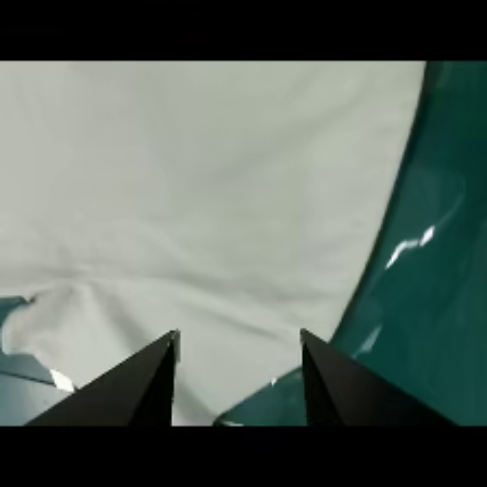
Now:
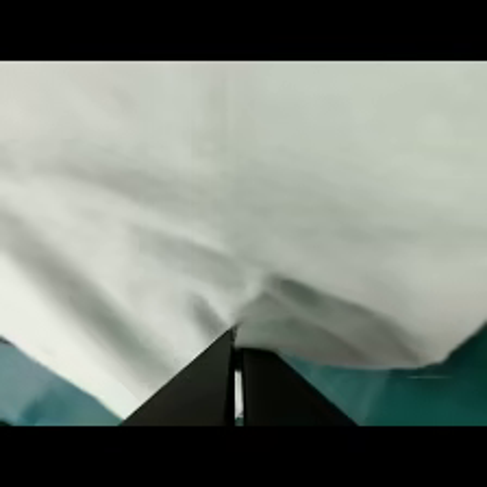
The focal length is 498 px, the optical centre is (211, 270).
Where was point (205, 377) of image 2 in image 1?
on the gripper
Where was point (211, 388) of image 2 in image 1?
on the gripper
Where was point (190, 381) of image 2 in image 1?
on the gripper
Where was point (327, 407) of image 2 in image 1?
on the gripper
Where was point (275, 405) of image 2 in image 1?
on the gripper
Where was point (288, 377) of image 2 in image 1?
on the gripper
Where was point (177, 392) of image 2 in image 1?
on the gripper
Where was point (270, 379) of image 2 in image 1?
on the gripper
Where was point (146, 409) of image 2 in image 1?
on the gripper
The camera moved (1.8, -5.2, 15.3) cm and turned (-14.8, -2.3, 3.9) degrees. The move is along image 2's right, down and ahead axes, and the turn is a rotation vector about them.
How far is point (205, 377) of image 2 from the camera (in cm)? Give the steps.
Same point in image 1: it moves with the camera, so can't triangulate
Estimated depth ≈ 12.7 cm
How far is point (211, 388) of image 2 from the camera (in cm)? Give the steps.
Same point in image 1: it moves with the camera, so can't triangulate
Estimated depth ≈ 12.1 cm
